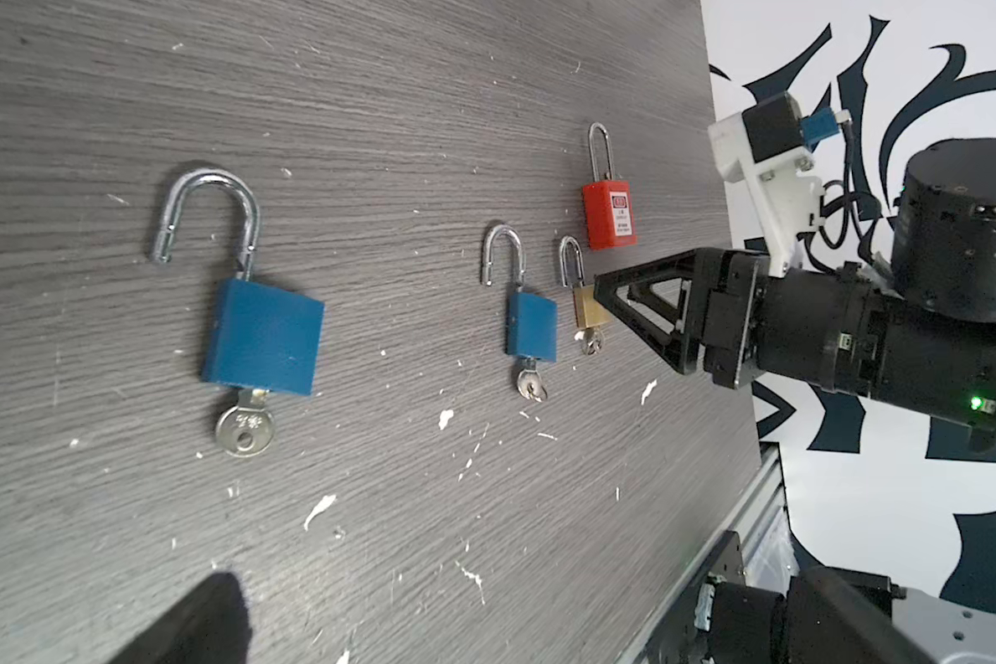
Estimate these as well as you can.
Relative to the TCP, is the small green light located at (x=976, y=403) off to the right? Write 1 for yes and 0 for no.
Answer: 1
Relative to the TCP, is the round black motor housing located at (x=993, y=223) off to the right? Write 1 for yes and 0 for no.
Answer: 1
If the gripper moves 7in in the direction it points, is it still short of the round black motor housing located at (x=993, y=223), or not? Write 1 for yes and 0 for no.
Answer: 0
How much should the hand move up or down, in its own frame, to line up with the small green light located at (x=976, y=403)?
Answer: down by 2.7in
